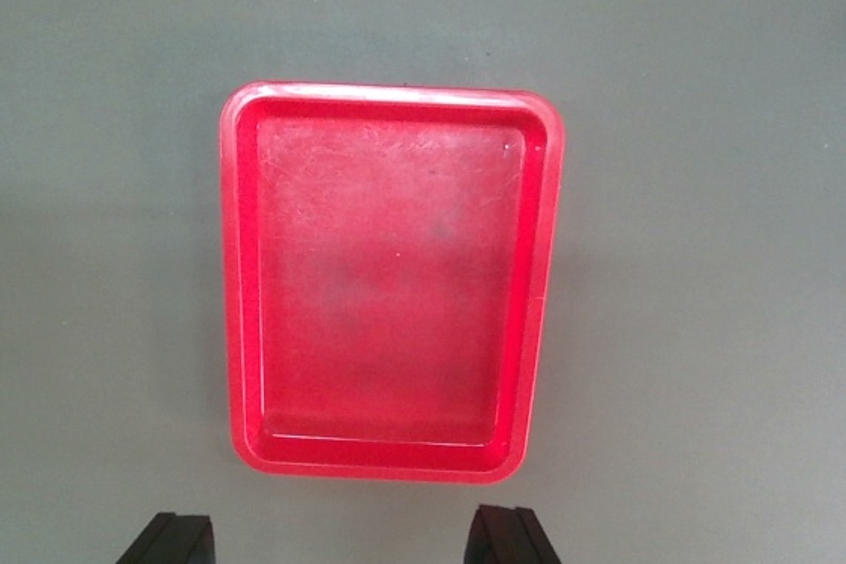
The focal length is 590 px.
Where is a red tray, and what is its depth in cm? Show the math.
Location: (389, 213)
Edge pixels: (377, 477), (393, 88)
Span in pixels = sqrt((393 - 377)^2 + (477 - 88)^2) = 389 px
Physical span ≈ 33.0 cm
Distance from the camera = focal length * physical span / span in pixels = 590 * 33.0 / 389 = 50.1 cm
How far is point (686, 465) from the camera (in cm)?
55.0
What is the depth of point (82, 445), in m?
0.566
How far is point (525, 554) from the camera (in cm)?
14.6
